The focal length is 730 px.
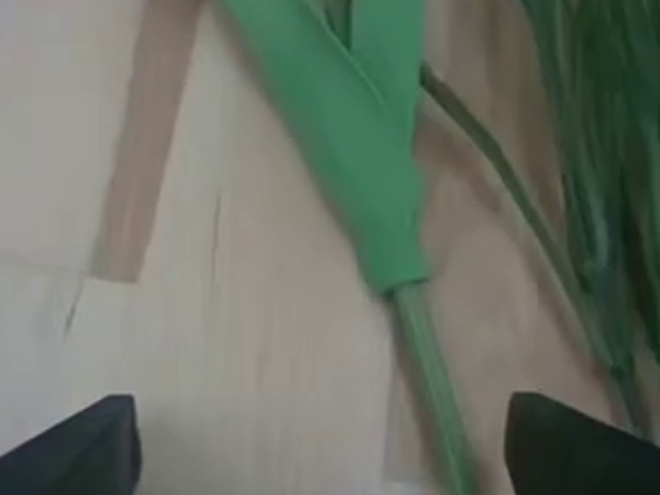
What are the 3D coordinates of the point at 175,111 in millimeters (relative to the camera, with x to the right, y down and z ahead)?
(-29, -26, 138)

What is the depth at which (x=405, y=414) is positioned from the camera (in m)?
0.12

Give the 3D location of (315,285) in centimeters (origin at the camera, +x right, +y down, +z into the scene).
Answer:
(-0.3, 0.7, 12.6)

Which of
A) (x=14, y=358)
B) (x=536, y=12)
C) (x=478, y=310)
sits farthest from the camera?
(x=536, y=12)

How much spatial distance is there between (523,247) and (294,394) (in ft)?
0.17

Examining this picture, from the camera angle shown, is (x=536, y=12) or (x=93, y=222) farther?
(x=536, y=12)

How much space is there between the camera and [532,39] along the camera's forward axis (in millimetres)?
168

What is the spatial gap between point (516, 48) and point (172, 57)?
74 millimetres

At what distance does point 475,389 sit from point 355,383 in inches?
0.80

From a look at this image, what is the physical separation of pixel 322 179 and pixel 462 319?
0.116 feet

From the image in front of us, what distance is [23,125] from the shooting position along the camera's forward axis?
12.9 centimetres

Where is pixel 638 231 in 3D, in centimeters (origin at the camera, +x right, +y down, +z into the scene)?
(5.5, -0.3, 13.8)

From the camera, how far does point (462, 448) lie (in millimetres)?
117

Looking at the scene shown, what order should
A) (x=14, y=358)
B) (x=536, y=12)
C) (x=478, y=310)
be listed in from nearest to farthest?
(x=14, y=358), (x=478, y=310), (x=536, y=12)

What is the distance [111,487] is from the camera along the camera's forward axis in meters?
0.09

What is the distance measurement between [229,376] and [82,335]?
24 millimetres

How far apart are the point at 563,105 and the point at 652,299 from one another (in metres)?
0.04

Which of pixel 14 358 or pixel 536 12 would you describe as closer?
pixel 14 358

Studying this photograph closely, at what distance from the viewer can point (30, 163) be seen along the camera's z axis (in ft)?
0.41

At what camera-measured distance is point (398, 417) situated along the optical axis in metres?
0.12

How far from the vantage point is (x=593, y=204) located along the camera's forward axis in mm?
140

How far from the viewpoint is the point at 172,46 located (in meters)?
0.15
